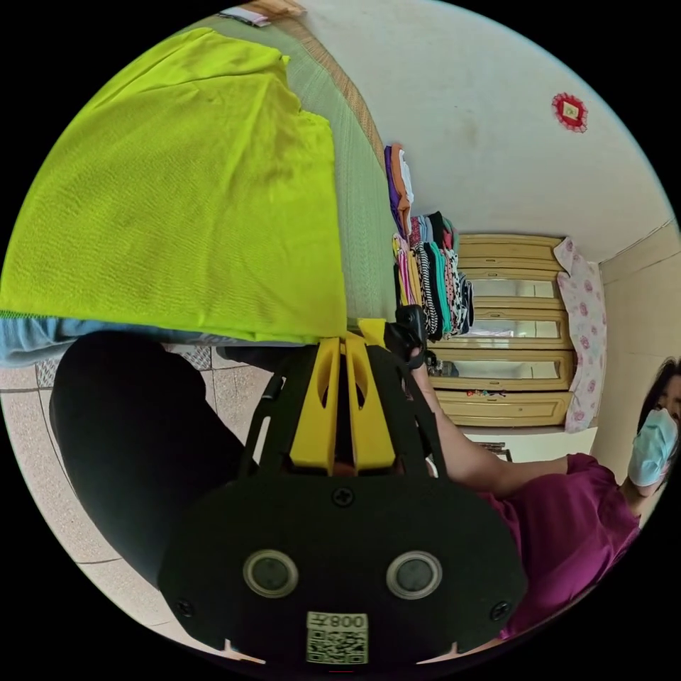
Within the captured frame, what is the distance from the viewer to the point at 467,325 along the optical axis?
1.63 metres

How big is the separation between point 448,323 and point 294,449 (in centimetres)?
101.1

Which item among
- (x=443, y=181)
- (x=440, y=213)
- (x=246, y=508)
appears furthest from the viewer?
(x=440, y=213)

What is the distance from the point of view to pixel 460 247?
207.0 centimetres

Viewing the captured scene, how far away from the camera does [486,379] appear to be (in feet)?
6.65

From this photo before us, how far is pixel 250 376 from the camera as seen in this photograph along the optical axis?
1118 mm

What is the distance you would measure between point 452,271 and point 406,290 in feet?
0.95

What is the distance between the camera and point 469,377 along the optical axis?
2.14m

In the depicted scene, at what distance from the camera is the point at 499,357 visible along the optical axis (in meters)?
1.98

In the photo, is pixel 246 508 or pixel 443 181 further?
pixel 443 181

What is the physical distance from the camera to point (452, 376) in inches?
87.94

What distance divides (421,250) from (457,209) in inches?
55.38

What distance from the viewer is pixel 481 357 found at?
209.8cm

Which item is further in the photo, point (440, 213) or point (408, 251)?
point (440, 213)

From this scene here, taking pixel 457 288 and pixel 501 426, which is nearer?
pixel 457 288

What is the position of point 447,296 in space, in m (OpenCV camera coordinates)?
(0.533, -0.252, 0.917)

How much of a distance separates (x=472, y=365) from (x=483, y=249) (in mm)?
1463

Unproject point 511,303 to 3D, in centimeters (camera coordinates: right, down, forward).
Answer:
(203.6, -50.2, 185.9)

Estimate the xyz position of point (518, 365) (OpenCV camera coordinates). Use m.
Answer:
(2.158, 0.247, 1.867)

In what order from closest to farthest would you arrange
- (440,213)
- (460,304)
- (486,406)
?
1. (460,304)
2. (440,213)
3. (486,406)

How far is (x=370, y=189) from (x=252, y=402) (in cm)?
127.9

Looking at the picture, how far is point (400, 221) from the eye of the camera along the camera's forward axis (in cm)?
114.6

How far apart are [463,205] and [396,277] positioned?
60.73 inches
